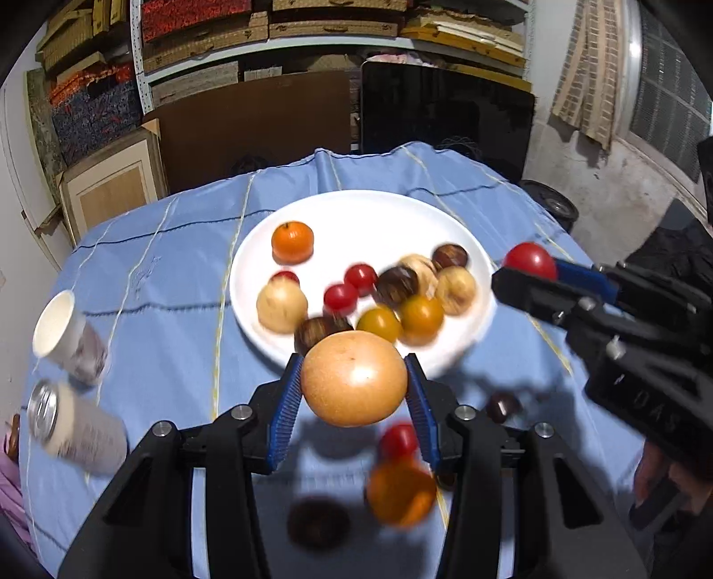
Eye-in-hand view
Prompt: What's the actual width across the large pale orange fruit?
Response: About 4.2 centimetres

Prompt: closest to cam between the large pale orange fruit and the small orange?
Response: The large pale orange fruit

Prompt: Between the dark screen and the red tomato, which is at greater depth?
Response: The dark screen

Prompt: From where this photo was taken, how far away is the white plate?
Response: About 33.6 centimetres

